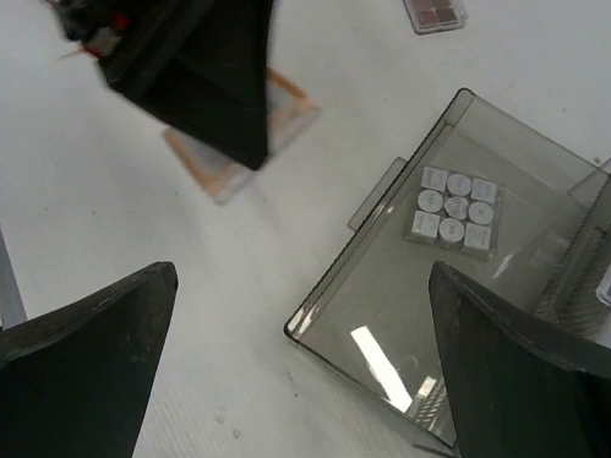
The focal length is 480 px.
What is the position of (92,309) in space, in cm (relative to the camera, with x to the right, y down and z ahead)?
(-4.6, 1.7, 10.5)

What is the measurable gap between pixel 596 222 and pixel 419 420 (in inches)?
7.13

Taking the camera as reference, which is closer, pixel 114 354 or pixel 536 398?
pixel 536 398

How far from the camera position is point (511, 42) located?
45.6cm

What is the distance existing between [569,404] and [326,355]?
295 mm

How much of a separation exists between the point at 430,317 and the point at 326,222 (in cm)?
11.0

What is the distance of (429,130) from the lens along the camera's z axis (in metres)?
0.421

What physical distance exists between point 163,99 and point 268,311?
224 millimetres

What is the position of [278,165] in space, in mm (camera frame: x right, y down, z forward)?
(-22, -53, 405)

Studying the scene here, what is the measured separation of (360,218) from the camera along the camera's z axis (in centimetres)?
39.1

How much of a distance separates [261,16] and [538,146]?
0.333 m

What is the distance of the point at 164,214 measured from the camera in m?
0.388

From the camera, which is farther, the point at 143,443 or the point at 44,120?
the point at 44,120

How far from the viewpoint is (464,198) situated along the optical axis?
382mm

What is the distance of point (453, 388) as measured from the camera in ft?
0.412

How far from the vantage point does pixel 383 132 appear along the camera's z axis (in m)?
0.419

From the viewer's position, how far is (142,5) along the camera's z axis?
6.35 inches

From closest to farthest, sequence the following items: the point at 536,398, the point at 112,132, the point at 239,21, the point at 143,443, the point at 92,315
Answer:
the point at 536,398 → the point at 92,315 → the point at 239,21 → the point at 143,443 → the point at 112,132

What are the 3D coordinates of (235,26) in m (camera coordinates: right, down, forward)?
(-0.025, -0.072, 0.169)

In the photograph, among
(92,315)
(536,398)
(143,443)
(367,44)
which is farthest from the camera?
(367,44)

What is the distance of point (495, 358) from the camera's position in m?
0.096

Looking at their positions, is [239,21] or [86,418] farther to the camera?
[239,21]

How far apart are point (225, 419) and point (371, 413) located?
0.338 ft
